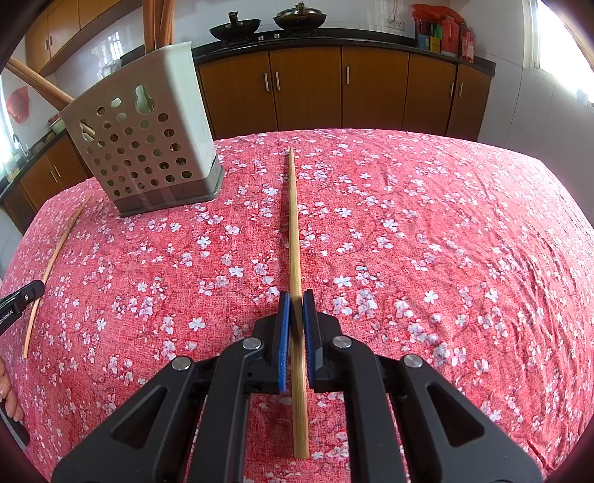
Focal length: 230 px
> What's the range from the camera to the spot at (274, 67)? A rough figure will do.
around 94 centimeters
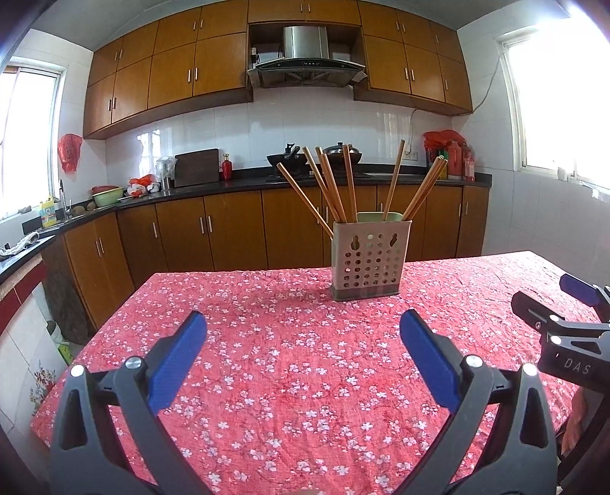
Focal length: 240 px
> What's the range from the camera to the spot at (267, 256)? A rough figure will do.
around 158 centimeters
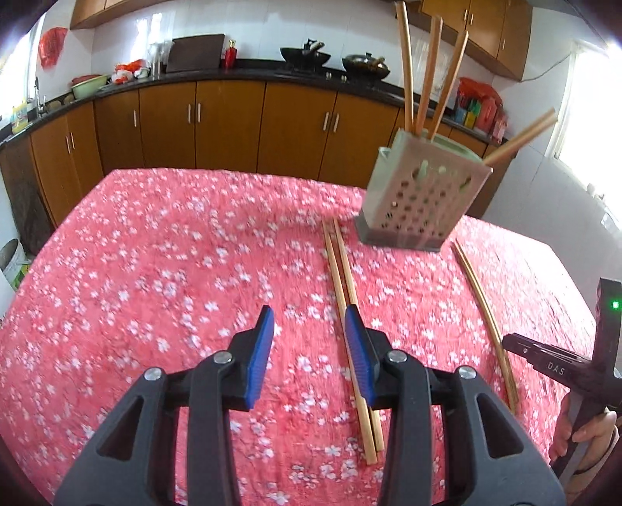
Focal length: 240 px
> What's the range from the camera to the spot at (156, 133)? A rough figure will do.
around 107 centimeters
